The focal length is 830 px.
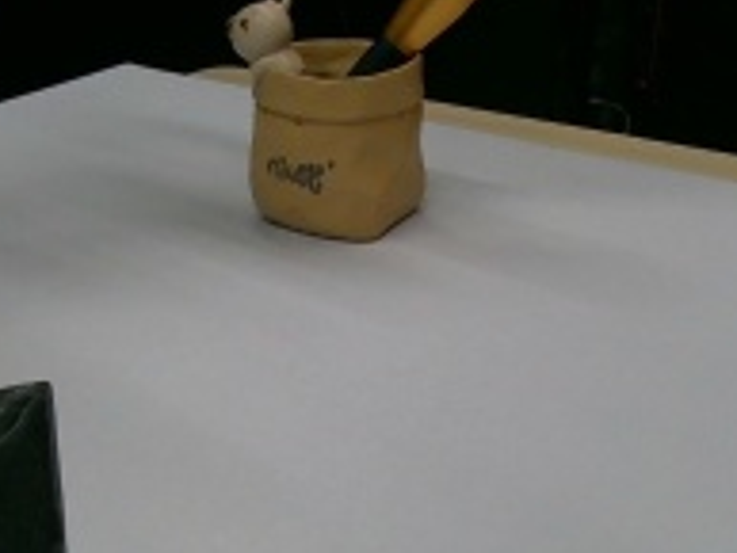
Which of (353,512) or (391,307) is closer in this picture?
(353,512)

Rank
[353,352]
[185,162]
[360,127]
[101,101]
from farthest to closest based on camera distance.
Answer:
[101,101]
[185,162]
[360,127]
[353,352]

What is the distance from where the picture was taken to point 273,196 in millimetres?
406

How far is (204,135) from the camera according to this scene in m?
0.554

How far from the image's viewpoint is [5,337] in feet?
1.120

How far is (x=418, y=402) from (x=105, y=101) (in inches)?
17.81

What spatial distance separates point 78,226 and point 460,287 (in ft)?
0.689

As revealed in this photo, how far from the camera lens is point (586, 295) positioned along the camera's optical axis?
34.3 cm

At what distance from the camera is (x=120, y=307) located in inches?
14.13

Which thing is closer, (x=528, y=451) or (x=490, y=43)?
(x=528, y=451)

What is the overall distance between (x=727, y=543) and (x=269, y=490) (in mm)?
133

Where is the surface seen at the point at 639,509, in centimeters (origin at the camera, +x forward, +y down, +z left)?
(23.4, 6.7, -7.8)

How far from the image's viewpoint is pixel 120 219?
44.1cm

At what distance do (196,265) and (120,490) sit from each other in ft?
0.494

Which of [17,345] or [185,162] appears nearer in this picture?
[17,345]

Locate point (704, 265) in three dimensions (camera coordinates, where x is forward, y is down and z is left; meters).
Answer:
(0.358, -0.005, -0.145)

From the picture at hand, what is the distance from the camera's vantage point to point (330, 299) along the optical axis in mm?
354

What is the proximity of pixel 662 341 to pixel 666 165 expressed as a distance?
0.240 m

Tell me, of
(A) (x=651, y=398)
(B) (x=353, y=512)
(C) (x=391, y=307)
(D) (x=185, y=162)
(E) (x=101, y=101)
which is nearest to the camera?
(B) (x=353, y=512)

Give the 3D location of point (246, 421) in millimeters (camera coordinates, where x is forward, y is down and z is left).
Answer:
(283, 50, 42)

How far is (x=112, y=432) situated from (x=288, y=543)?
3.37 inches

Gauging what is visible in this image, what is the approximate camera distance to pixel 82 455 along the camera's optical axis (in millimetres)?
272

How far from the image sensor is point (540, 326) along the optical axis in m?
0.324
